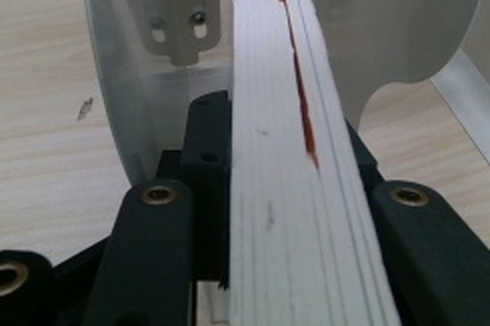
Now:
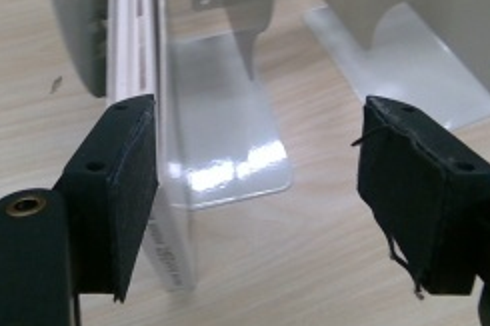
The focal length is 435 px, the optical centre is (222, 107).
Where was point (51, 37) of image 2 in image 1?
[83, 43]
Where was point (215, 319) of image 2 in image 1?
out of view
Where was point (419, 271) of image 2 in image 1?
on the gripper
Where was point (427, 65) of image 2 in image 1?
out of view
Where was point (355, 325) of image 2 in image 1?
out of view
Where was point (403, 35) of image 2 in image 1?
out of view
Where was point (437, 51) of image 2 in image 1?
out of view
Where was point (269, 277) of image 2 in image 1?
out of view
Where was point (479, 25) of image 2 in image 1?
out of view
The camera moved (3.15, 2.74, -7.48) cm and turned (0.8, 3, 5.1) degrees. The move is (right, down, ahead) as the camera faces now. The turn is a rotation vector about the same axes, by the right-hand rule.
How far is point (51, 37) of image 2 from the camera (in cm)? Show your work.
Match in image 1: (83, 43)
Lens distortion: small
Corrected for the turn = (83, 43) rotated by (-0.8, -3, -5.1) degrees = (53, 62)
Disparity in y = 62 - 37 = 25 px
Pixels from centre = 62 - 107 = -45 px
Depth = (focal length * move down - pixels from centre * move ahead) / disparity = (435 * 2.74 - (-45) * (-7.48)) / 25 = (1191.9 - 336.6) / 25 = 855.3 / 25 = 34.2 cm
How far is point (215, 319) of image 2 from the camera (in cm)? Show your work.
Match in image 1: out of view, so can't triangulate
Estimated depth ≈ 21.8 cm
